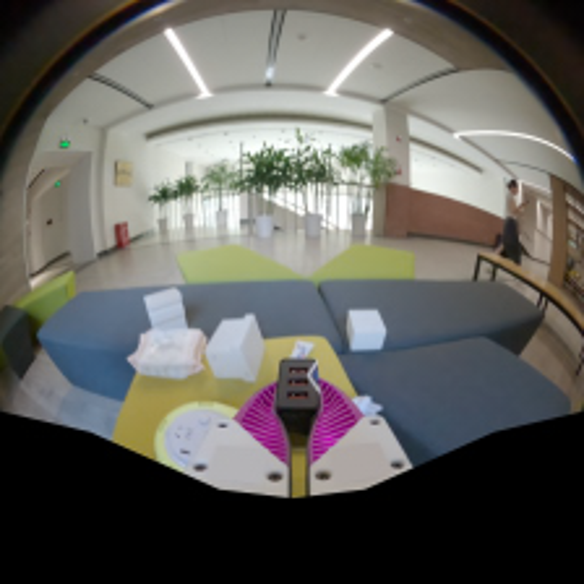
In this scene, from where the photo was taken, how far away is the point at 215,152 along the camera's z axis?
6269mm

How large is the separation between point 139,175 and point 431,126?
308.84 inches

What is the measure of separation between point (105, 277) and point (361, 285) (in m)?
3.181

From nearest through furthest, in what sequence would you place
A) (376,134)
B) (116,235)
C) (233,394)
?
1. (233,394)
2. (116,235)
3. (376,134)

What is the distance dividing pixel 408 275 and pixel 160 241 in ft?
16.307

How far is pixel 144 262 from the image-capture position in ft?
9.494

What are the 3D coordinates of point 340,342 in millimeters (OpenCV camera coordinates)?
(121, 130, 560)

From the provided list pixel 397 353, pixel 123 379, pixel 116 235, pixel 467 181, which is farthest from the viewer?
pixel 467 181

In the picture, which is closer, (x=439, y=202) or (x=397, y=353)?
(x=397, y=353)

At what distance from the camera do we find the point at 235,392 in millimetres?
343

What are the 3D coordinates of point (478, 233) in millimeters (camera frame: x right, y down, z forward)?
(5395, -1686, 4746)

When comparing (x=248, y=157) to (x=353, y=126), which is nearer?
(x=248, y=157)

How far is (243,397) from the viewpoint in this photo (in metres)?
0.334

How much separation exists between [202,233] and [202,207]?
3.551 feet

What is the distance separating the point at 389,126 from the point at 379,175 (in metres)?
1.415

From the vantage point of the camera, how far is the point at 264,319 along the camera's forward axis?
0.648m

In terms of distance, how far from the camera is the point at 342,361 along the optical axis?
19.10 inches

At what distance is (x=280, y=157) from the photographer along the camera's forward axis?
11.324ft

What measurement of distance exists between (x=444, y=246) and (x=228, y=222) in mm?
5213

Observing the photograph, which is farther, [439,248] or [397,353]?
[439,248]

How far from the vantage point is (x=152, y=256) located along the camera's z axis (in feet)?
10.237

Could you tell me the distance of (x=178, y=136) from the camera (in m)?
4.630

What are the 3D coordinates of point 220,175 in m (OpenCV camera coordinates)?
(-1.905, -3.048, 5.262)
